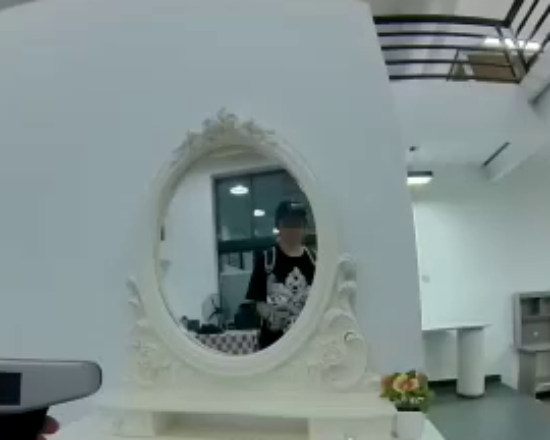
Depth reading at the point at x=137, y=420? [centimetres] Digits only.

60.7

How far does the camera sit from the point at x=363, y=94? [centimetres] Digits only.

87.1

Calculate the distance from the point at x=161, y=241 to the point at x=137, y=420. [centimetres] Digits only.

49.5

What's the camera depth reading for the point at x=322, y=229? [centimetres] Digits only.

76.1

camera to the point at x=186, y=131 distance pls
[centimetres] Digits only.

88.4

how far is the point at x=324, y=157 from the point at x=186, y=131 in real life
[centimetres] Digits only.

40.0

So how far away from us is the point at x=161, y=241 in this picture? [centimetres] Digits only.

85.1

